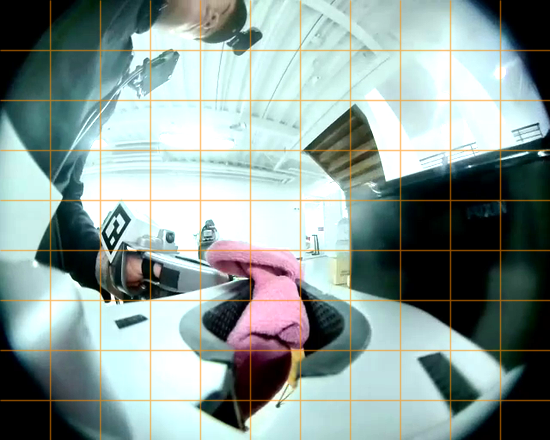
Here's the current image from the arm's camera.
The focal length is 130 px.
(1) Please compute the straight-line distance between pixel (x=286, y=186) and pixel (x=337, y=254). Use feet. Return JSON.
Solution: {"estimate_ft": 8.2}
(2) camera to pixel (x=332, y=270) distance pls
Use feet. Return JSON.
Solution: {"estimate_ft": 6.5}
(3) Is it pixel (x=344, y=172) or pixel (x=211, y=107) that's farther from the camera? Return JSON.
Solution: {"estimate": "pixel (x=344, y=172)"}
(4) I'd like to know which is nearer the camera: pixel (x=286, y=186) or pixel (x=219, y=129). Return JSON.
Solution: {"estimate": "pixel (x=219, y=129)"}
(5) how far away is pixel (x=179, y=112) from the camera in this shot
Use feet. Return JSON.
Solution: {"estimate_ft": 4.5}
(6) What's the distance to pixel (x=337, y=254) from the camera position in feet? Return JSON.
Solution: {"estimate_ft": 6.2}
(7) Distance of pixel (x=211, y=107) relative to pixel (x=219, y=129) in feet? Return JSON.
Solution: {"estimate_ft": 1.5}
